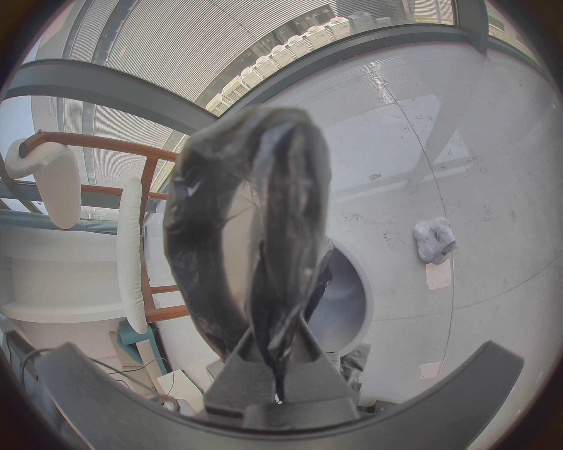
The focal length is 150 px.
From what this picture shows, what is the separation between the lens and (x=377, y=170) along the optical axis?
1.189ft

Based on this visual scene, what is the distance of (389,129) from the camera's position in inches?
13.23

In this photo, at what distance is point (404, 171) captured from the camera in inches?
12.62

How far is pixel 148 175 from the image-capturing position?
0.971 ft

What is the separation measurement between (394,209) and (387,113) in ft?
0.973

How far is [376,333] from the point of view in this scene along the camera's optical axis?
0.333m

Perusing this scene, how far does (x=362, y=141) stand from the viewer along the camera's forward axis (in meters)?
0.383

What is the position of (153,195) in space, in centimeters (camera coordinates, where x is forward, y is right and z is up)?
(52.0, -52.8, 12.9)

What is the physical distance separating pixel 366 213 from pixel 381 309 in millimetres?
270

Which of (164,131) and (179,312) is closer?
(179,312)

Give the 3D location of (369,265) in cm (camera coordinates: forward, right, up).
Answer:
(36.8, 24.1, -10.6)

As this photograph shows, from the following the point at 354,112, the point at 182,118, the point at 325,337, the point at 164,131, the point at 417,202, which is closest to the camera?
the point at 325,337

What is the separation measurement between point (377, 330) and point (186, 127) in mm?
1081

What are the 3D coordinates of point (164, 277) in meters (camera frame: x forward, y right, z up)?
(1.318, -1.216, -0.538)

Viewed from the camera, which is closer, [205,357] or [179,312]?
[179,312]

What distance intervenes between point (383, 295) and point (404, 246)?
140mm

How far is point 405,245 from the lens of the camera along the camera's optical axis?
318 mm

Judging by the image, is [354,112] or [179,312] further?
[354,112]

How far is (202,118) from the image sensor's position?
0.643 m

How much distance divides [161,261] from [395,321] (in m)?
1.911

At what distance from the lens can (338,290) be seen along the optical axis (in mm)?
400

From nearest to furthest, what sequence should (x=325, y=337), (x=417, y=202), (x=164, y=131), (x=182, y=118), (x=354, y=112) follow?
(x=325, y=337) < (x=417, y=202) < (x=354, y=112) < (x=182, y=118) < (x=164, y=131)

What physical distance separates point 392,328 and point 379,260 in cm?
20.4
